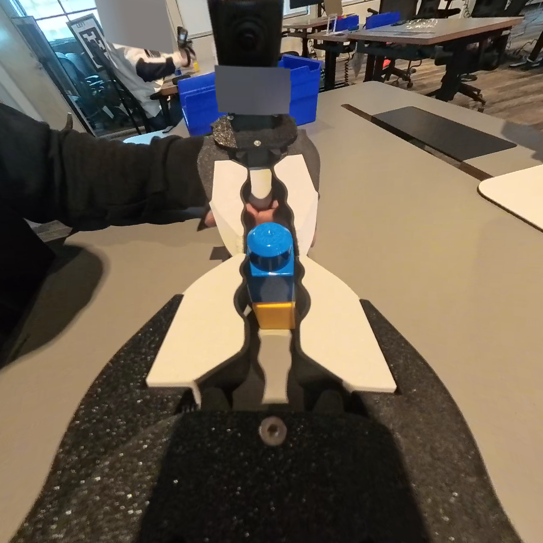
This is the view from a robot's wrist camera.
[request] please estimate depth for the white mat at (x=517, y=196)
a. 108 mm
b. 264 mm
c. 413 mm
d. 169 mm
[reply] b.
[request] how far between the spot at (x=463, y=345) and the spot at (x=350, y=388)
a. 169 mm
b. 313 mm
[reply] a.
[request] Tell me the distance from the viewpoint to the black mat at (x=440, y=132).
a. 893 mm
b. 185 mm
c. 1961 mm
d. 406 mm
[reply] d.
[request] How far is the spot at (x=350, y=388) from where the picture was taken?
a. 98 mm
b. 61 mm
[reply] b.
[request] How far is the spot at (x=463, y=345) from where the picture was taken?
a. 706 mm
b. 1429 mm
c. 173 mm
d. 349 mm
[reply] c.
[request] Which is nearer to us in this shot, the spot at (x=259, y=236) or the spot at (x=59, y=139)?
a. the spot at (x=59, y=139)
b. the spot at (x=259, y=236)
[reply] b.
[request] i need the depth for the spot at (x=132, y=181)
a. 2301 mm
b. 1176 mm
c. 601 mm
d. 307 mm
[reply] d.
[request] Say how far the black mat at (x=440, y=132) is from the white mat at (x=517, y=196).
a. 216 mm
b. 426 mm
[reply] a.
